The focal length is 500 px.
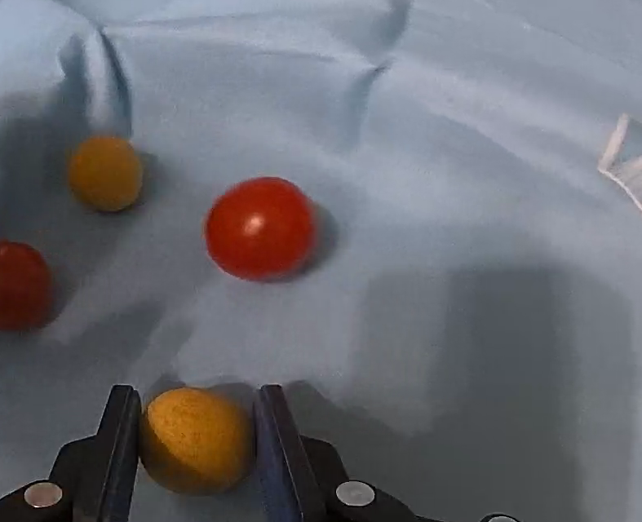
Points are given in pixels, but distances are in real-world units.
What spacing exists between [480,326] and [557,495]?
55 mm

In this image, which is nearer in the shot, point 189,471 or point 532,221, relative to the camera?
point 189,471

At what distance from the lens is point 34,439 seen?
0.397 ft

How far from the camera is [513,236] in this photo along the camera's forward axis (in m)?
0.15

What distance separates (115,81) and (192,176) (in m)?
0.05

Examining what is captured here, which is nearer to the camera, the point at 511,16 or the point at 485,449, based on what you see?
the point at 485,449

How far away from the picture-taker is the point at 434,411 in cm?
13.2

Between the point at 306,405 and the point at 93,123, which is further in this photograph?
the point at 93,123

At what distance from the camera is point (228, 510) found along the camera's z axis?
0.383 feet

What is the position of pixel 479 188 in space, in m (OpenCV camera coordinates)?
(0.053, -0.023, 0.159)

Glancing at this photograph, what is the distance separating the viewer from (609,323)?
14.1cm

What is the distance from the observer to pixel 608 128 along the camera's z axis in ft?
0.49

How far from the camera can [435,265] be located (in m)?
0.15

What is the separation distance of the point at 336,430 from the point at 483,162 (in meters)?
0.10

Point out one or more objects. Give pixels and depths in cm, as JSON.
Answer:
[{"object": "small yellow-orange round fruit", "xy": [197, 440], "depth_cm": 10.1}, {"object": "smaller red round tomato", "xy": [8, 284], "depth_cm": 12.6}, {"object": "larger glossy red tomato", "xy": [259, 228], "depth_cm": 13.1}, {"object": "light blue floral cloth", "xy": [485, 121], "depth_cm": 15.6}]

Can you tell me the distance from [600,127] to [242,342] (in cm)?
13.9

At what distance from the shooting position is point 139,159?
159mm

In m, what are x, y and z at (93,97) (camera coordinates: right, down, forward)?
(-0.082, -0.063, 0.167)
